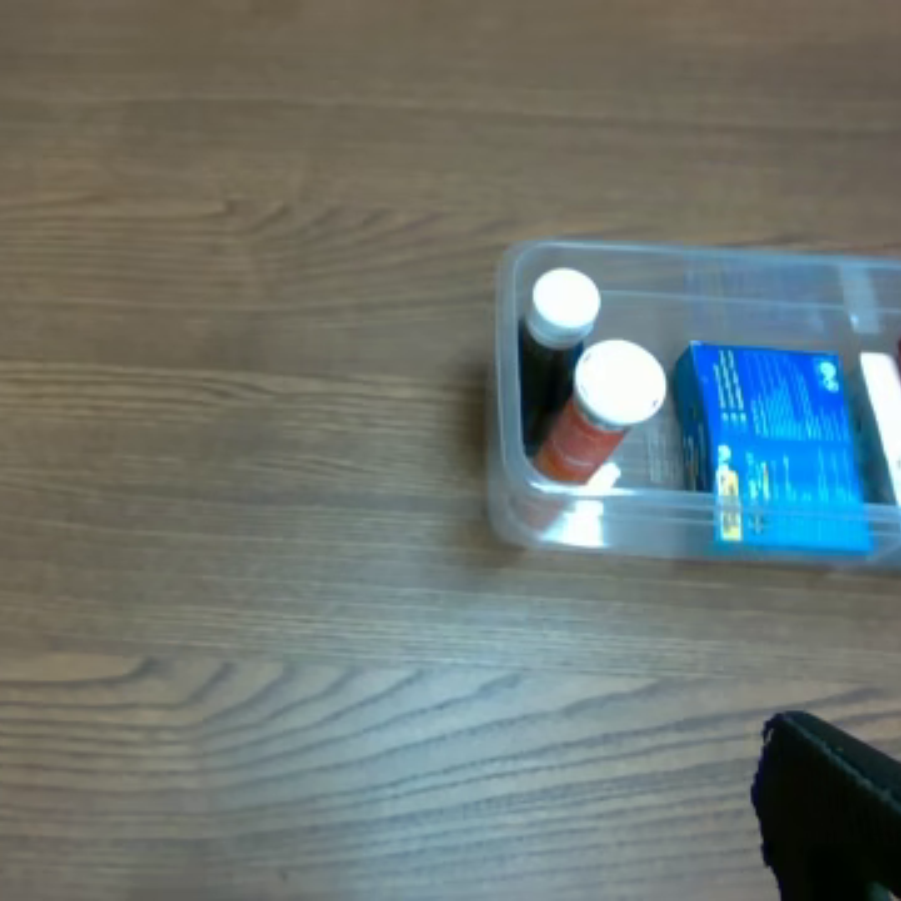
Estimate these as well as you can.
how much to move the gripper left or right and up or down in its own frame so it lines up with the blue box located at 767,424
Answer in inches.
8.1 inches right, then 3.9 inches down.
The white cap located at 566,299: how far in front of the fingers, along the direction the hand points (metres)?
0.272 metres.
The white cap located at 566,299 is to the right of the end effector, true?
Yes.
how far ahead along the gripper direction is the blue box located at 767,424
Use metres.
0.313 metres.
